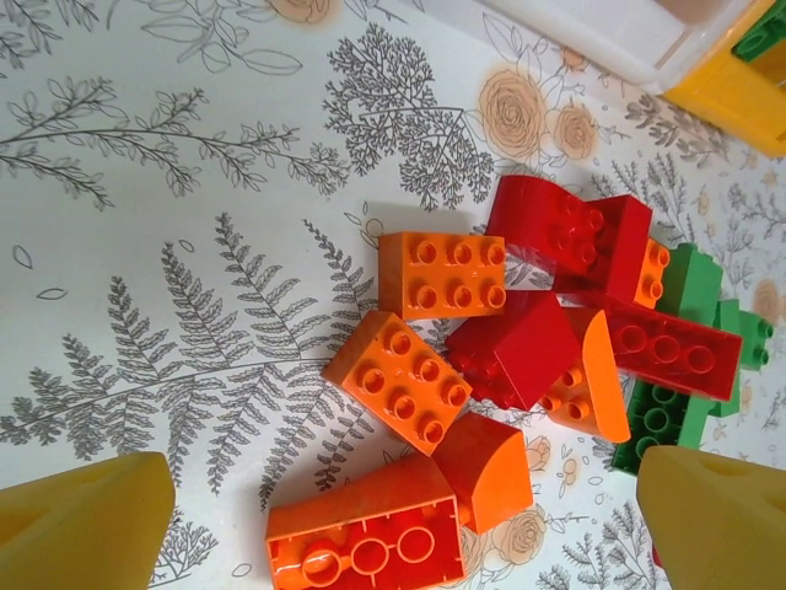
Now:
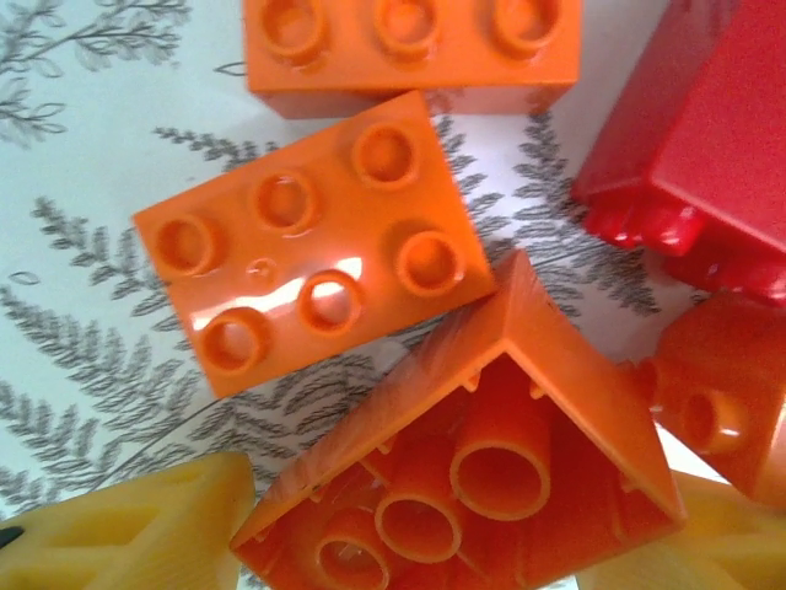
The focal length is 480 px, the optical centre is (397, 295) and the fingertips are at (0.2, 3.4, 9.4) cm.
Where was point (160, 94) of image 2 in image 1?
[313, 206]
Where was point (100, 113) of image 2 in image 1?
[280, 196]
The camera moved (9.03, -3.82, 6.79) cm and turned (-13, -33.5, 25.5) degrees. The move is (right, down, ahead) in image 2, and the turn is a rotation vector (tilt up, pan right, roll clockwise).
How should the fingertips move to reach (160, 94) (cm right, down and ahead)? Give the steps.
In image 1: (313, 206)
Lens distortion: small
Corrected for the turn = (313, 206) rotated by (13, 33.5, -25.5) degrees = (538, 64)
Disparity in x = 538 - 160 = 378 px
Pixels from centre = 538 - 397 = 141 px
Depth = (focal length * move right - pixels from centre * move ahead) / disparity = (480 * 9.03 - 141 * 6.79) / 378 = (4334.4 - 957.39) / 378 = 3377.01 / 378 = 8.9 cm
Right of the camera = (x - centre x) * depth / focal length = (160 - 397) * 8.9 / 480 = -4.4 cm
Down from the camera = (y - centre y) * depth / focal length = (94 - 295) * 8.9 / 480 = -3.7 cm
Offset = (right, down, depth) - fingertips = (-4.4, -3.7, 8.9) - (0.2, 3.4, 9.4) = (-4.6, -7.1, -0.5) cm
Between the fingers? no
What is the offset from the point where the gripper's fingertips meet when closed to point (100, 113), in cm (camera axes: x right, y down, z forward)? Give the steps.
In image 1: (280, 196)
Lens distortion: small
Corrected for the turn = (280, 196) rotated by (13, 33.5, -25.5) degrees = (501, 76)
Disparity in x = 501 - 100 = 401 px
Pixels from centre = 501 - 397 = 104 px
Depth = (focal length * move right - pixels from centre * move ahead) / disparity = (480 * 9.03 - 104 * 6.79) / 401 = (4334.4 - 706.16) / 401 = 3628.24 / 401 = 9.0 cm
Right of the camera = (x - centre x) * depth / focal length = (100 - 397) * 9.0 / 480 = -5.6 cm
Down from the camera = (y - centre y) * depth / focal length = (113 - 295) * 9.0 / 480 = -3.4 cm
Offset = (right, down, depth) - fingertips = (-5.6, -3.4, 9.0) - (0.2, 3.4, 9.4) = (-5.8, -6.8, -0.4) cm
Between the fingers? no
